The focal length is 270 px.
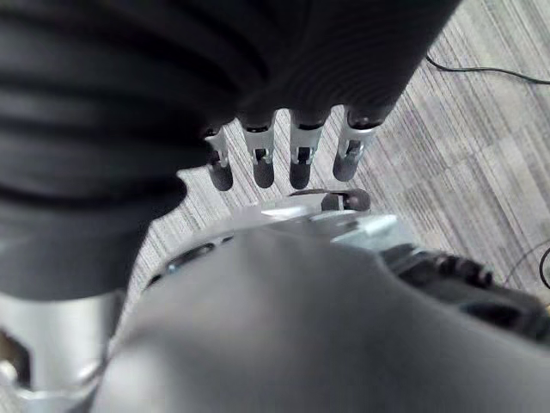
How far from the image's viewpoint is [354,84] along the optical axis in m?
0.08

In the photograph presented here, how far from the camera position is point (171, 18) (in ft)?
0.15

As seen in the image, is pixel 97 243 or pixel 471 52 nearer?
pixel 97 243

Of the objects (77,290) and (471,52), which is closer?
(77,290)

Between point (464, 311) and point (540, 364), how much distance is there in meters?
0.02

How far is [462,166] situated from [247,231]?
0.63 m

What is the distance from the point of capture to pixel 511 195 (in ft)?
1.90

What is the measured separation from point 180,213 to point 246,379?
2.051ft

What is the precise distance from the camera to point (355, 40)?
0.07m

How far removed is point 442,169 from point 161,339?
67.7cm

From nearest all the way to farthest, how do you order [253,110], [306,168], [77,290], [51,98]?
[51,98]
[77,290]
[253,110]
[306,168]

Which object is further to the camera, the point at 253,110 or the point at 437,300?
the point at 253,110

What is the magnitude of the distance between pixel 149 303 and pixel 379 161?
0.60 metres

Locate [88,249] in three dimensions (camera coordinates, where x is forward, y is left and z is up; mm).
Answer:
(65, 41, -7)

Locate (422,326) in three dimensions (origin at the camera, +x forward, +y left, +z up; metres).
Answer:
(0.063, -0.037, -0.024)

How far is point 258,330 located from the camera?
0.07 metres

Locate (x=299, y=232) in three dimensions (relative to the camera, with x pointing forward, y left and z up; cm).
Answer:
(12.7, -1.7, -0.6)

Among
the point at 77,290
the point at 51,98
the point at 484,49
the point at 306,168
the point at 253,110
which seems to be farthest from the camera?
the point at 484,49

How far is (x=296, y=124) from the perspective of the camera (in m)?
0.14

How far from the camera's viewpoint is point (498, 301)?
3.41 inches

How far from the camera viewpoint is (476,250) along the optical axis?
59.5cm

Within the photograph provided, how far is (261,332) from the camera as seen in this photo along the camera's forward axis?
72 mm

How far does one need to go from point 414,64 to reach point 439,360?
77 mm
